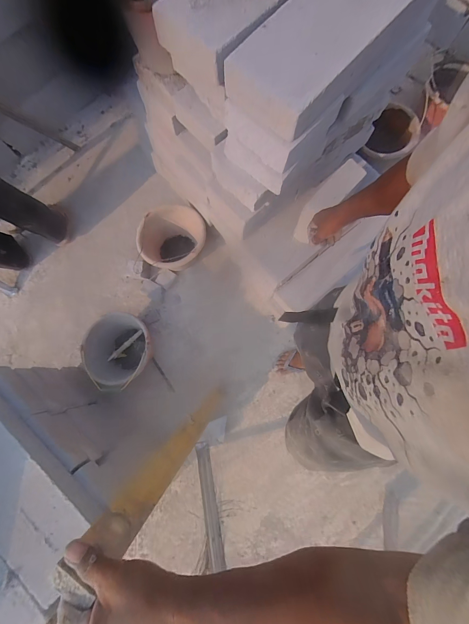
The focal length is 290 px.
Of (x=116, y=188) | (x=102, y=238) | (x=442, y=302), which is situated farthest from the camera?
(x=116, y=188)

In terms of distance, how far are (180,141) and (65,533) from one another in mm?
1228

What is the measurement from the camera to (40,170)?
1578 millimetres

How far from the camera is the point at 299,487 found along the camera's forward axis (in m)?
1.178

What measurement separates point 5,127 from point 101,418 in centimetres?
154.0

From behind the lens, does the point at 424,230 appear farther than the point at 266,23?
No

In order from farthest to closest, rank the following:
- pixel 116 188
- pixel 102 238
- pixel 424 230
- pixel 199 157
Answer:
1. pixel 116 188
2. pixel 102 238
3. pixel 199 157
4. pixel 424 230

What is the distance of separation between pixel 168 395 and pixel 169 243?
2.354 feet

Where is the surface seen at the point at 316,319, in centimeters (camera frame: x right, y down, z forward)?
(17.7, 1.7, 62.3)

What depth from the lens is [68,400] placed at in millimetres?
992

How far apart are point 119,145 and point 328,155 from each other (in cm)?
110.0

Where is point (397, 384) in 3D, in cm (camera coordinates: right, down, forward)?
(15.6, 7.0, 27.8)

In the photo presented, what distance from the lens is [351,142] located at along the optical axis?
104.3 centimetres

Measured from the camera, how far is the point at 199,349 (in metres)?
1.325

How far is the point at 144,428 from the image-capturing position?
3.616 feet

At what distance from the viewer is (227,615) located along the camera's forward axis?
24.5 cm

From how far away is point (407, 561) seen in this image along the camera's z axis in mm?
268

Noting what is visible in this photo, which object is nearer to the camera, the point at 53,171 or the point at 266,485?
the point at 266,485

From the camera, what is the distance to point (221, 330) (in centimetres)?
135.3

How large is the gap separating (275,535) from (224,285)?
1.079 metres

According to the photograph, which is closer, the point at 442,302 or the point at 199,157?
the point at 442,302

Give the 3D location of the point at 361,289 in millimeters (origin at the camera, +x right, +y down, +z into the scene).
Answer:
(170, -30, 388)

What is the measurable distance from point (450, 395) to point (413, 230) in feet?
0.464
